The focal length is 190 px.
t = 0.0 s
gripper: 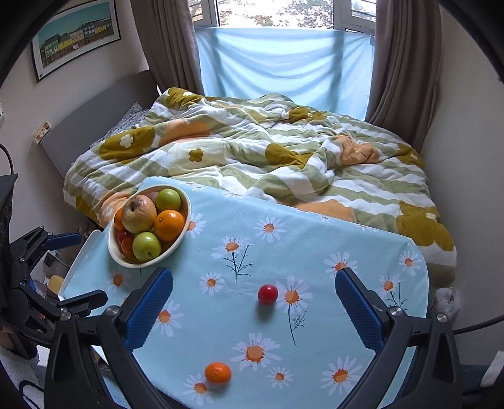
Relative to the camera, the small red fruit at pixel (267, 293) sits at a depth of 0.252 m.
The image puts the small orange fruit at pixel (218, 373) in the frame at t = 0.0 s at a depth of 0.184 m.
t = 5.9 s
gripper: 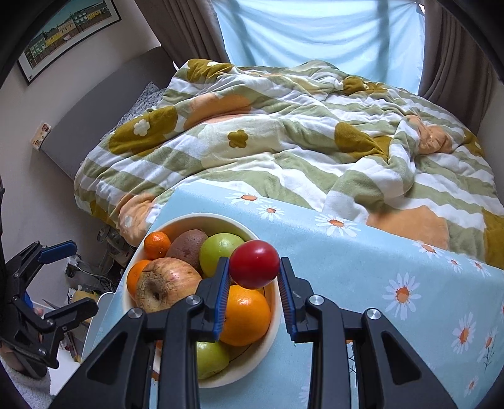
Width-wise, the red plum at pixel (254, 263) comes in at 0.029 m.
